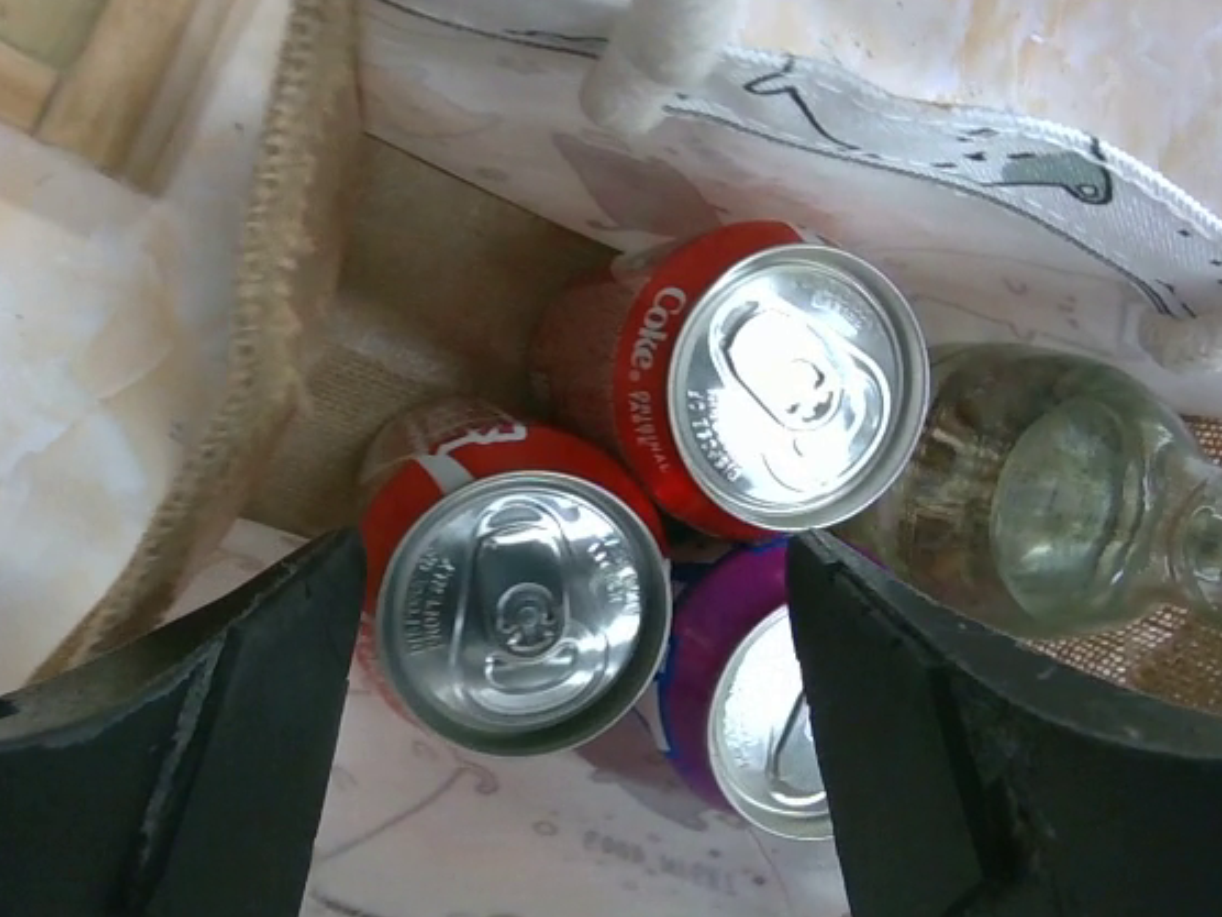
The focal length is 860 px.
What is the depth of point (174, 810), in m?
0.08
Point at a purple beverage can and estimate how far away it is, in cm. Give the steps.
Pixel: (724, 711)
Edges: (698, 557), (742, 817)
Size in pixels = √((742 − 698)² + (817 − 557)²) = 264 px
Physical size ≈ 5.2 cm
Depth = focal length × physical size / size in pixels = 860 × 5.2 / 264 = 16.9 cm
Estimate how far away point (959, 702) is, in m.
0.08
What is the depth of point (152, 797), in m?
0.08
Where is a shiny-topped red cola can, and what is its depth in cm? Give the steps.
Pixel: (743, 359)
Edges: (645, 484), (838, 251)
Size in pixels = √((838 − 645)² + (484 − 251)²) = 303 px
Physical size ≈ 5.7 cm
Depth = focal length × physical size / size in pixels = 860 × 5.7 / 303 = 16.2 cm
